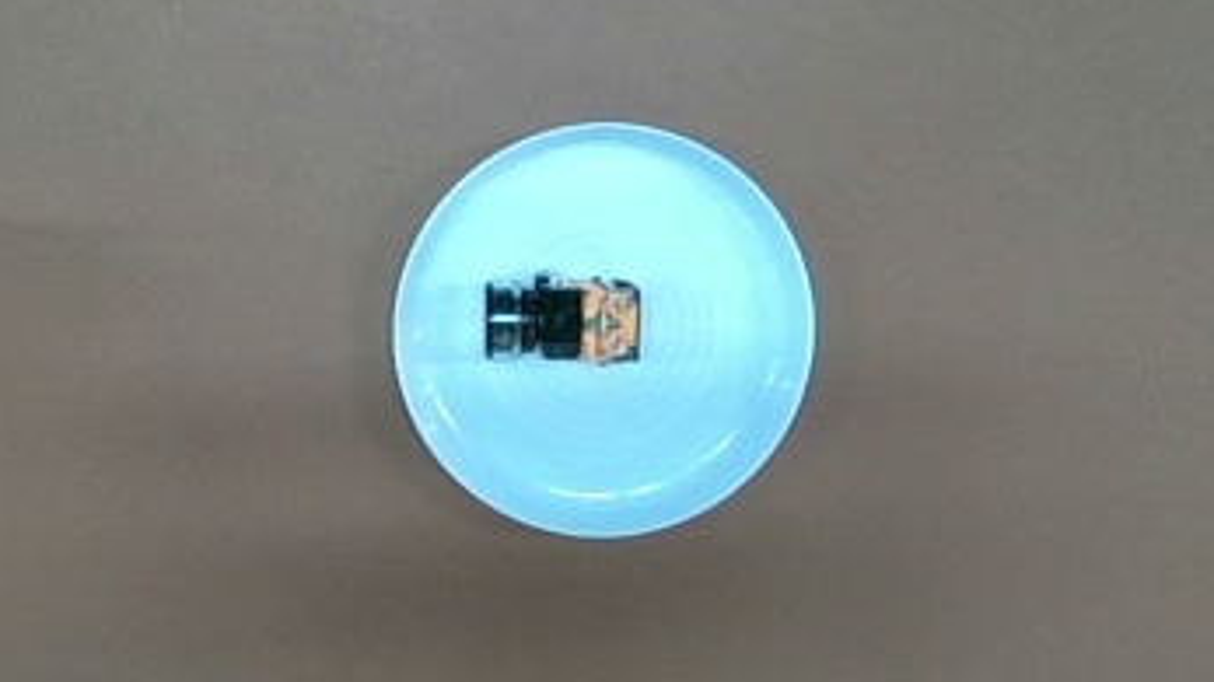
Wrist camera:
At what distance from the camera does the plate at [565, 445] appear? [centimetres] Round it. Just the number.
61
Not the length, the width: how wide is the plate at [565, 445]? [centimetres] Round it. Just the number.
18
